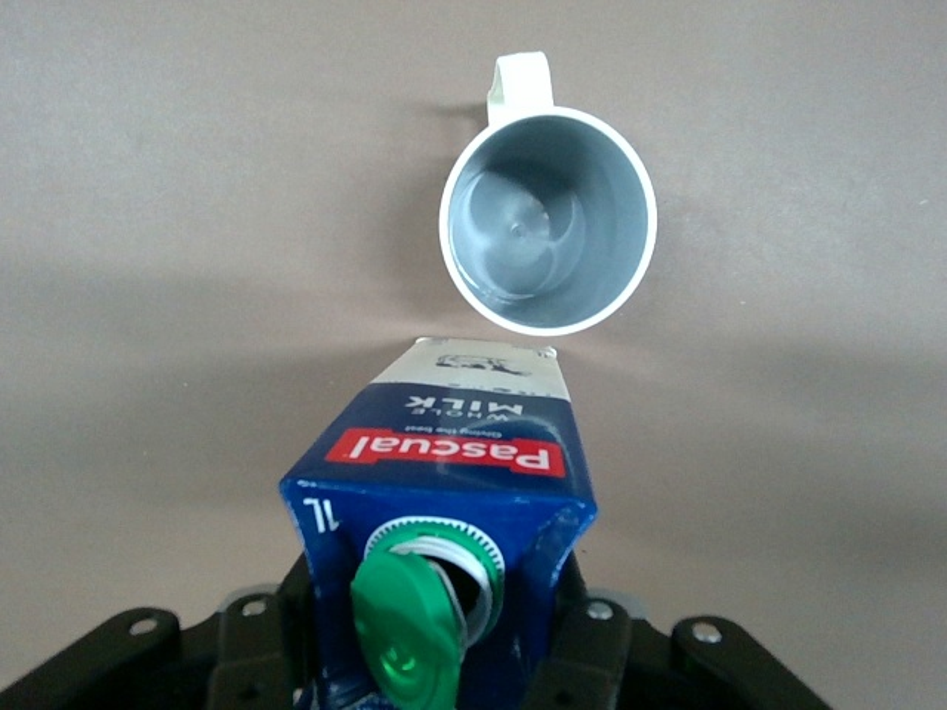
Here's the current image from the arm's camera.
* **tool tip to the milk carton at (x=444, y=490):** 6.4 cm
